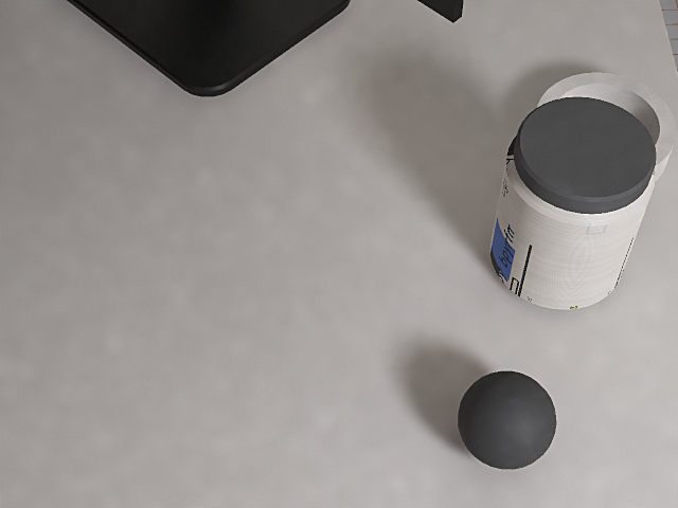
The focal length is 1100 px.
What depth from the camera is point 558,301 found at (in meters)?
0.701

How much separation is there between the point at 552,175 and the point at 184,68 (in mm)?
324

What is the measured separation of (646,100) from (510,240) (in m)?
0.186

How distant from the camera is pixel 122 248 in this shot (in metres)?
0.745

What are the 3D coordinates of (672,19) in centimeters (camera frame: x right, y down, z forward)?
(63.3, -44.6, 209.1)

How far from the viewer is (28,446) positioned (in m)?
0.660

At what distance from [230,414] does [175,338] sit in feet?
0.218

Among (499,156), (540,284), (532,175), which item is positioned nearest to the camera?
(532,175)

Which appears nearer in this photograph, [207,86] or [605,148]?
[605,148]

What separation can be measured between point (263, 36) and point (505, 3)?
199 mm

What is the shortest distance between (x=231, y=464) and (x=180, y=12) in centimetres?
38.5

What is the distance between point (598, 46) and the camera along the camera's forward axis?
0.857 meters

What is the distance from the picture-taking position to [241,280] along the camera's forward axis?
2.393 ft

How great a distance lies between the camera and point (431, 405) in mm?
675

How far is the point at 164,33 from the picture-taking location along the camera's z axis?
0.852 m

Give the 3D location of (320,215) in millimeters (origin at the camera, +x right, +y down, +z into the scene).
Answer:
(-13, -27, 761)

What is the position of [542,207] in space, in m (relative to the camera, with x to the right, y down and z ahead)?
(0.119, -0.027, 0.641)

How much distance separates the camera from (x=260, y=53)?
83.9cm

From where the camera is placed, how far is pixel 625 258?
2.267 ft

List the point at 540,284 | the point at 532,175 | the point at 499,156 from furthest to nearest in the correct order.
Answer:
the point at 499,156, the point at 540,284, the point at 532,175

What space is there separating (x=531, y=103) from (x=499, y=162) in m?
0.065

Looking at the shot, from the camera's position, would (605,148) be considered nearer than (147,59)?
Yes

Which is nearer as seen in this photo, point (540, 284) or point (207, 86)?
point (540, 284)
